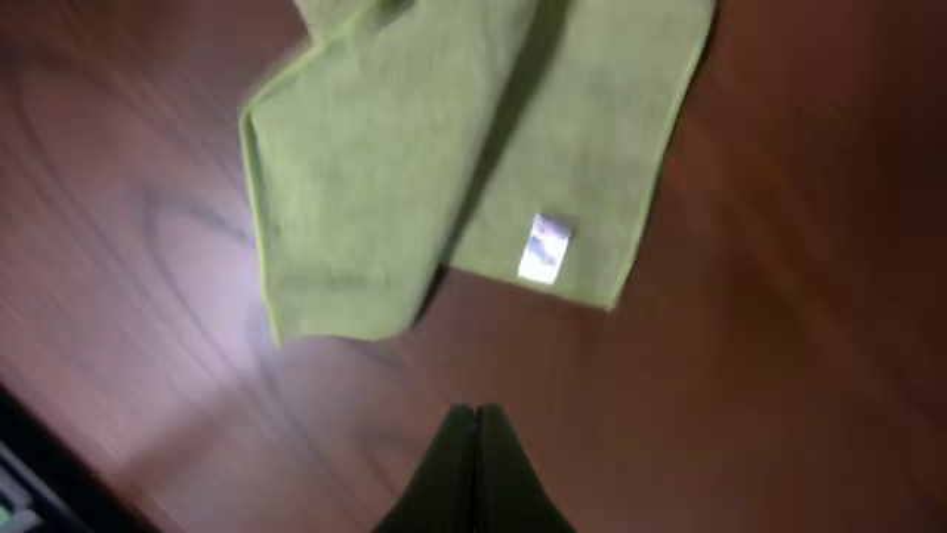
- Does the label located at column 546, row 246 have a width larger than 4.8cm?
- no
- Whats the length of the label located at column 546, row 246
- about 3.7cm
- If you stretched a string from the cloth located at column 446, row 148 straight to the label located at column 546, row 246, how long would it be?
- about 7.7cm
